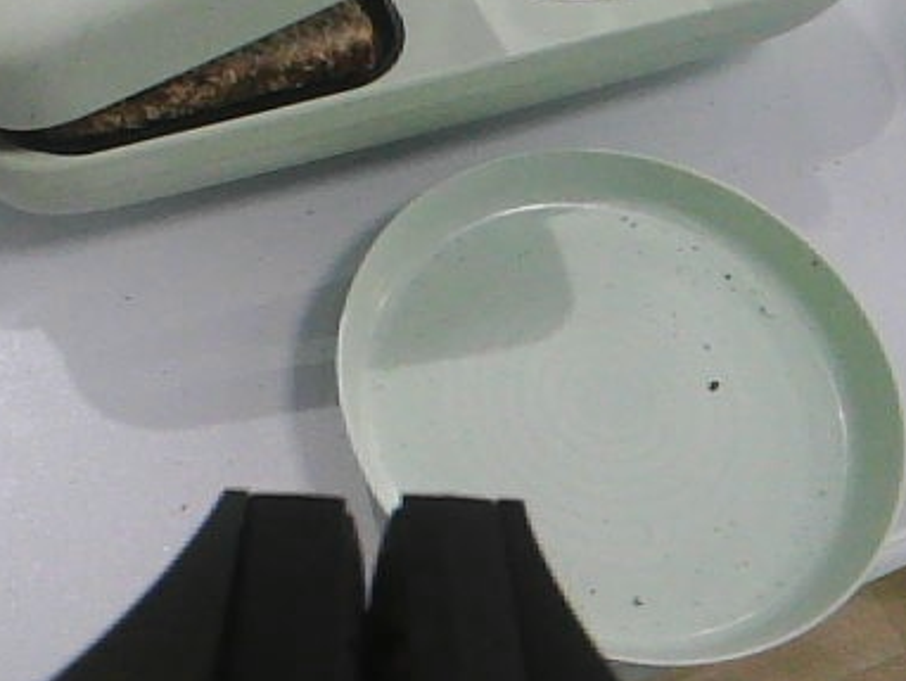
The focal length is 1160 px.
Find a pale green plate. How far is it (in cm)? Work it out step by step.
Location: (587, 333)
Opposite edges: (383, 234), (871, 554)
Apparent size = √((871 - 383)² + (554 - 234)²) = 584 px
Physical size ≈ 18.1 cm
Depth = focal length × physical size / apparent size = 1160 × 18.1 / 584 = 36.0 cm
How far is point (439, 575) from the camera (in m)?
0.099
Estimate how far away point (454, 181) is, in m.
0.402
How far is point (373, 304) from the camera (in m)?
0.385
